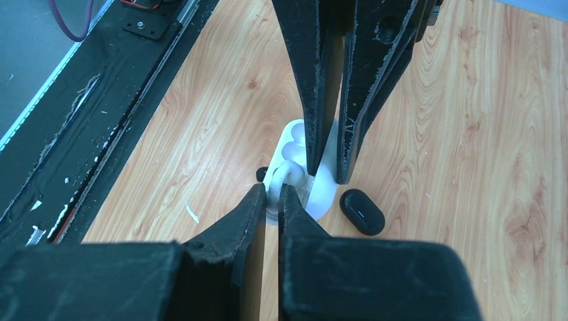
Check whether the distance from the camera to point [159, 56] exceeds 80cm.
no
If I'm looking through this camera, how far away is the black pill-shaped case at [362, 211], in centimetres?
36.7cm
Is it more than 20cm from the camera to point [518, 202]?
yes
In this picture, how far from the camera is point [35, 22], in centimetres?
45.2cm
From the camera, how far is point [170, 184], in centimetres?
38.4cm
